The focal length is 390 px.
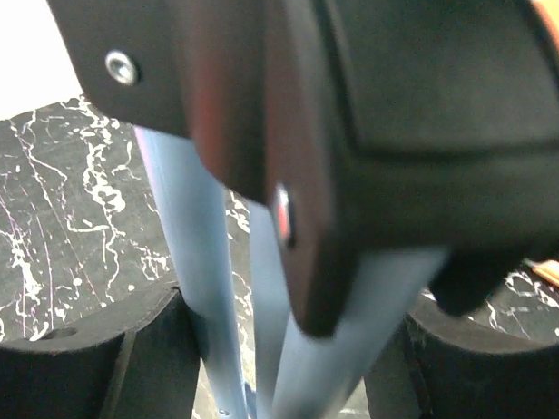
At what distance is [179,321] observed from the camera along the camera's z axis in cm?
8.1

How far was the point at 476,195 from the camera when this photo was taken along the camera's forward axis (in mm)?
36

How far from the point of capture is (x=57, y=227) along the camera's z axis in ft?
1.27

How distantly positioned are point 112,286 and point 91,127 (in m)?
0.22

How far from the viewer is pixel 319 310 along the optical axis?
0.144ft

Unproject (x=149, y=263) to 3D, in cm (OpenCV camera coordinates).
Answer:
(-12.2, 5.1, 37.0)

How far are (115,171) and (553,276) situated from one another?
0.47 meters

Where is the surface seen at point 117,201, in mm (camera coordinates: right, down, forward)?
(-168, -8, 410)

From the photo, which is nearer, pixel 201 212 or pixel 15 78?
pixel 201 212

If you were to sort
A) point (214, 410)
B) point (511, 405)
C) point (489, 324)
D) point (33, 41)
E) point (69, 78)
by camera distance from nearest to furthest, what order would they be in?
point (511, 405)
point (214, 410)
point (489, 324)
point (33, 41)
point (69, 78)

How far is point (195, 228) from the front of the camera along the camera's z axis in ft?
0.26

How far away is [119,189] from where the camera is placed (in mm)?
421

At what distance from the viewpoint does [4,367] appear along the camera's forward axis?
32 mm

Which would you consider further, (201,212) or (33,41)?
(33,41)

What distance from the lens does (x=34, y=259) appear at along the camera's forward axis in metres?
0.36

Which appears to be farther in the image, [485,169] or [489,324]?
[489,324]

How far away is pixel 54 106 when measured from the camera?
489mm

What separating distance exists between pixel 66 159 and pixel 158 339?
1.435 feet

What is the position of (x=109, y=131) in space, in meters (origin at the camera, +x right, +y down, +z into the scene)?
(-0.202, -0.092, 0.469)

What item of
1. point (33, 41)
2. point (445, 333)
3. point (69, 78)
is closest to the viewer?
point (445, 333)

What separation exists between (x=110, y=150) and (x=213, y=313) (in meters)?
0.41

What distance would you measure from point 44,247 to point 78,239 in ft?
0.10

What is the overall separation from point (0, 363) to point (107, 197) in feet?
1.35
